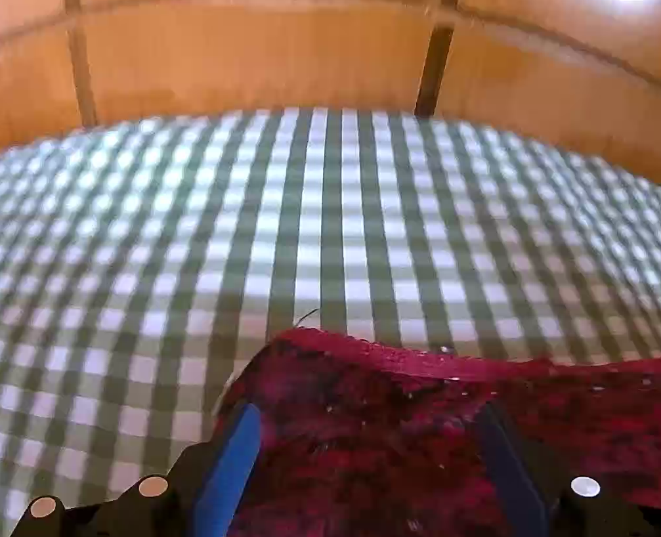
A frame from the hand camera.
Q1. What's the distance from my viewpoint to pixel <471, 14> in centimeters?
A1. 32.8 centimetres.

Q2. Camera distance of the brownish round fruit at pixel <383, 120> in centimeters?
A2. I can't tell, because I don't see any brownish round fruit.

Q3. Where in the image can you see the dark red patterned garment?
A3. <600, 446>

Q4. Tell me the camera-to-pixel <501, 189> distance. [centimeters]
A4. 32.9 centimetres.

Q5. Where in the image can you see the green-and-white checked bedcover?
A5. <305, 236>

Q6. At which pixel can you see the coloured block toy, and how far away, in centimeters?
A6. I'd need a view that shows the coloured block toy, and this one doesn't.

